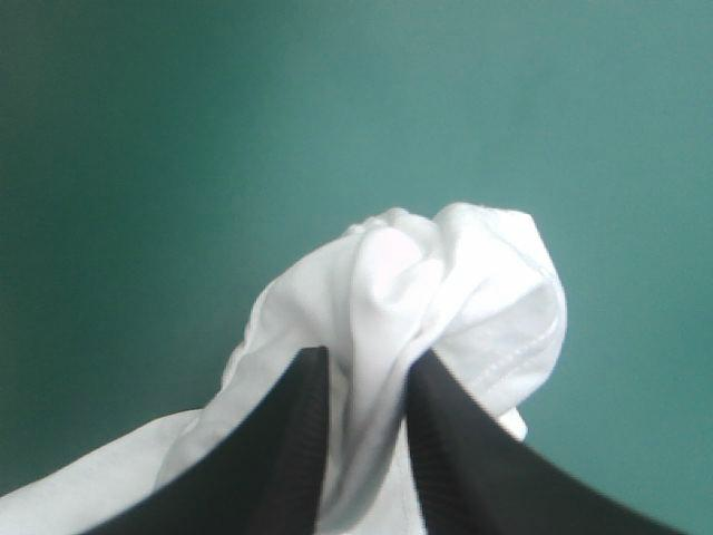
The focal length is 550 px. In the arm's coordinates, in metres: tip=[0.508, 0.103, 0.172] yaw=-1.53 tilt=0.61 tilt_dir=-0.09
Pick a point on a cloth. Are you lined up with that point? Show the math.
Cloth: pixel (374, 305)
Going straight down, the gripper lands at: (361, 386)
Gap right in the picture ≈ 0.001 m
Gap up in the picture ≈ 0.016 m
Picture right, in the arm's axes = (cos(yaw), sin(yaw)) = (cos(-1.53), sin(-1.53)) = (0.041, -0.999)
Picture up, in the arm's axes = (-sin(yaw), cos(yaw)) = (0.999, 0.041)
Move = gap right · picture right + gap up · picture up = 0.001 · (0.041, -0.999) + 0.016 · (0.999, 0.041) = (0.016, 0.000) m
New position = tip + move = (0.508, 0.103) + (0.016, 0.000) = (0.524, 0.103) m
Distance to move = √(0.016² + 0.000²) = 0.016 m
Lined up (within 0.02 m)? 0.016 < 0.02, so yes
